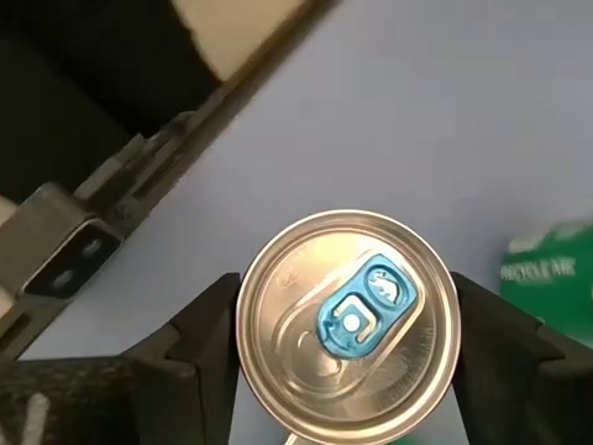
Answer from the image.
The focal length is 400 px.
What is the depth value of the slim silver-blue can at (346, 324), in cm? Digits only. 8.1
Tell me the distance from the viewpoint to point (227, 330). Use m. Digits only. 0.080
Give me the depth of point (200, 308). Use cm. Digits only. 8.0
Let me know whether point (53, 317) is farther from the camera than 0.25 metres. No
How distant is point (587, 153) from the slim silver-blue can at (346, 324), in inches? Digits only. 10.2
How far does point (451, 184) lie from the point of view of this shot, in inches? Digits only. 9.6
